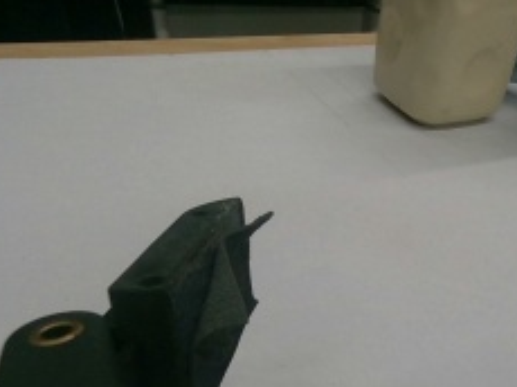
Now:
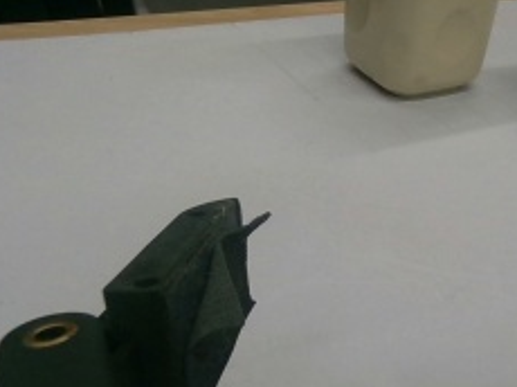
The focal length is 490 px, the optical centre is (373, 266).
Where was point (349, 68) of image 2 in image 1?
[377, 97]
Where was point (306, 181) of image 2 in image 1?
[338, 198]
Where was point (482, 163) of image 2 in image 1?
[502, 191]
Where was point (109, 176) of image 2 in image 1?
[154, 184]
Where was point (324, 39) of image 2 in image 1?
[355, 69]
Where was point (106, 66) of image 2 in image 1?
[150, 84]
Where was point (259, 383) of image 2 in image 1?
[297, 380]
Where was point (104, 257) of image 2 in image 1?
hidden
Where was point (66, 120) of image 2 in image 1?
[114, 131]
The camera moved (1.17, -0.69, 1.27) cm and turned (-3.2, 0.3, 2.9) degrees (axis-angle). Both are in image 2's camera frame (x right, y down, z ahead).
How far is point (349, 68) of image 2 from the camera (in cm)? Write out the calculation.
In image 1: (377, 97)
Lens distortion: small
Without the rotation = (377, 97) rotated by (3.2, -0.3, -2.9) degrees = (365, 66)
Disparity in x = 365 - 349 = 16 px
Pixels from centre = 365 - 373 = -8 px
Depth = (focal length * move right - pixels from centre * move ahead) / disparity = (490 * 1.17 - (-8) * 1.27) / 16 = (573.3 - (-10.16)) / 16 = 583.46 / 16 = 36.5 cm
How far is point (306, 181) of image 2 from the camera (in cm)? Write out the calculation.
In image 1: (338, 198)
Lens distortion: small
Without the rotation = (338, 198) rotated by (3.2, -0.3, -2.9) degrees = (331, 172)
Disparity in x = 331 - 306 = 25 px
Pixels from centre = 331 - 373 = -42 px
Depth = (focal length * move right - pixels from centre * move ahead) / disparity = (490 * 1.17 - (-42) * 1.27) / 25 = (573.3 - (-53.34)) / 25 = 626.64 / 25 = 25.1 cm
